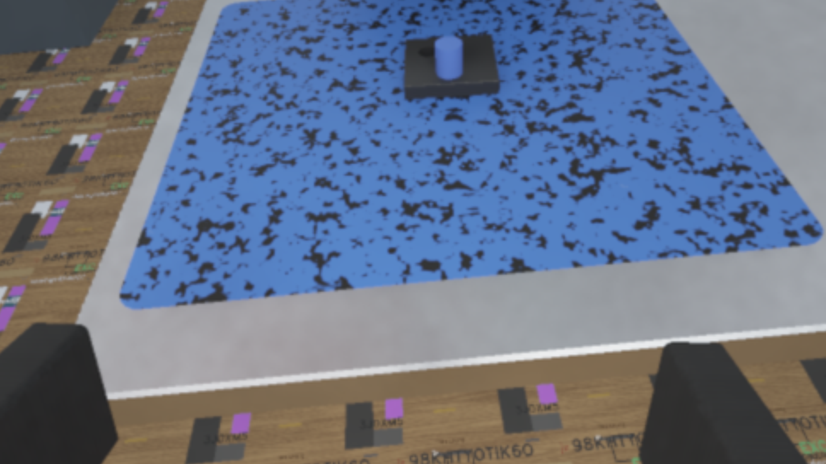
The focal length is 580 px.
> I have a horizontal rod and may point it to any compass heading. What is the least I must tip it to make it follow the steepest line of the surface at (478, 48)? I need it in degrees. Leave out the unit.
0
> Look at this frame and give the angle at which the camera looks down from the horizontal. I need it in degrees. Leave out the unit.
47
